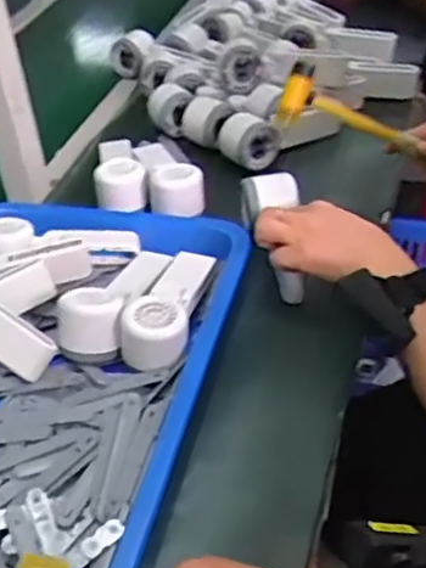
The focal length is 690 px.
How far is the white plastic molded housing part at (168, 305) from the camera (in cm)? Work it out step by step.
Edges: (182, 252), (138, 372)
True size: about 11.7 cm
Size in pixels = sqrt((182 - 138)^2 + (372 - 252)^2) = 128 px
Distance from the camera = focal length * true size / size in pixels = 690 * 11.7 / 128 = 63.1 cm
